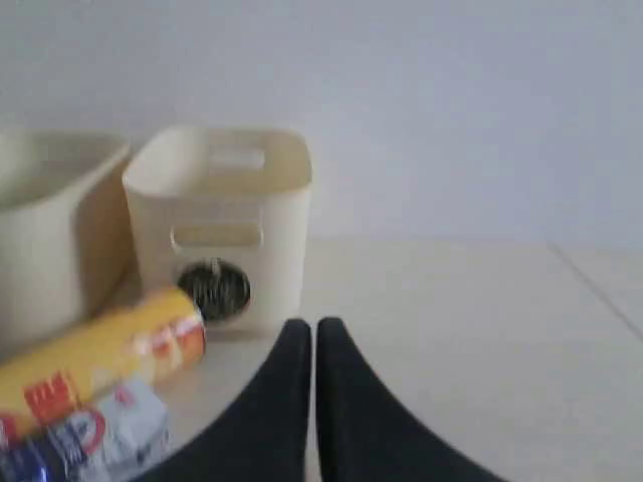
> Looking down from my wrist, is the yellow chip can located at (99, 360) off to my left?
yes
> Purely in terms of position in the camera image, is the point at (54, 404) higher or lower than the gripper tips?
The point at (54, 404) is lower in the camera image.
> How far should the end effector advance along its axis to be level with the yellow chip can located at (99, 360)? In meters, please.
0.202 m.
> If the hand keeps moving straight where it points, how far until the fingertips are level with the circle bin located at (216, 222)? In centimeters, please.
About 30.1 cm, forward only.
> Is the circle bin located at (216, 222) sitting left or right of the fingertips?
Left, as far as I can tell.
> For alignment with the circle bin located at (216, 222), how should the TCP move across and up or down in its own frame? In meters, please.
Move 0.086 m to the left and 0.080 m down.
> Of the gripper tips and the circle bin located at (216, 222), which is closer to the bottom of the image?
The gripper tips are closer to the bottom edge than the circle bin located at (216, 222).
